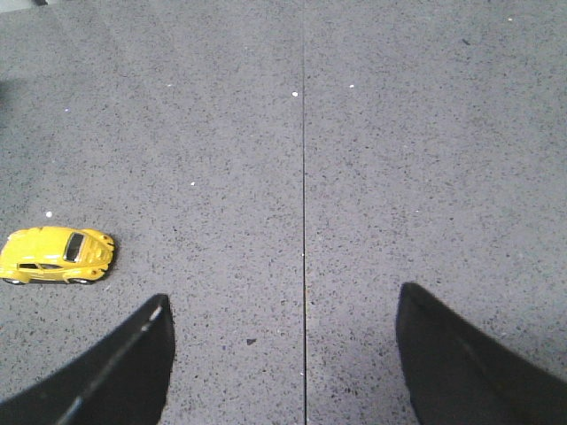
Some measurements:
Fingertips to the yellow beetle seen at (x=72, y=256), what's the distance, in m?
about 0.313 m

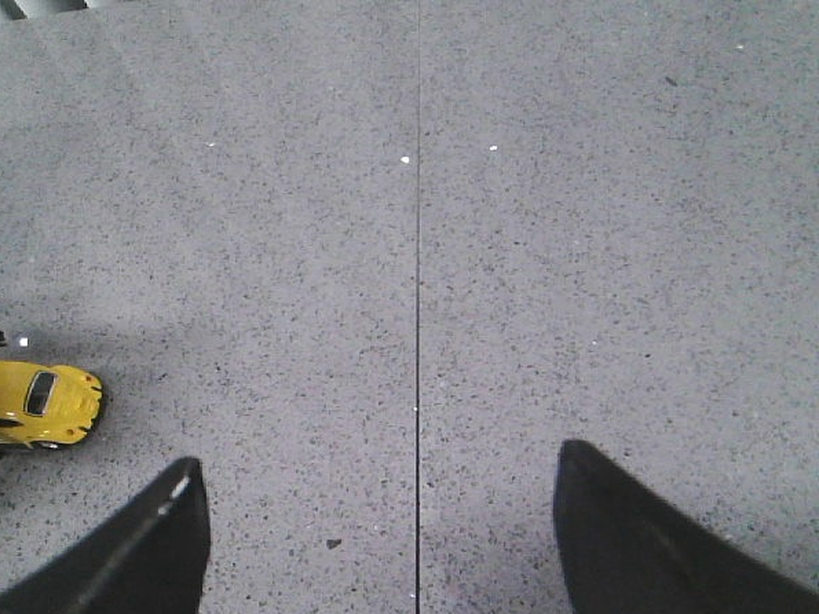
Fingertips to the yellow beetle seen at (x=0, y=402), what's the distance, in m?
about 0.329 m

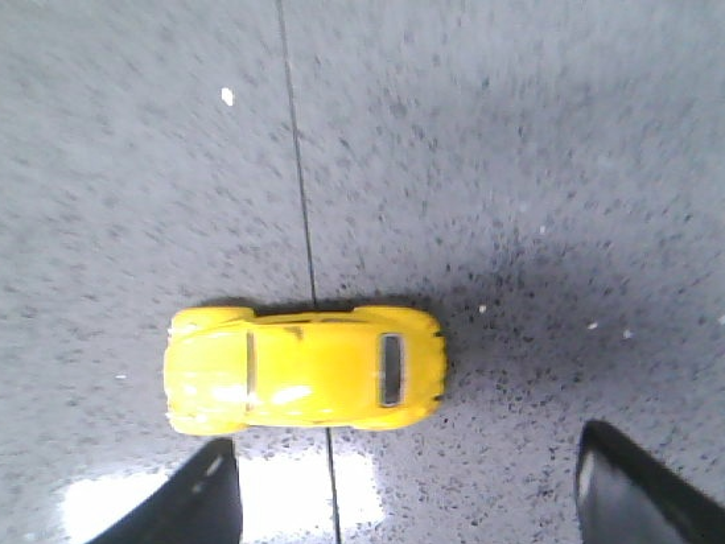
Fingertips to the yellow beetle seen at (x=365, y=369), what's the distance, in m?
about 0.111 m

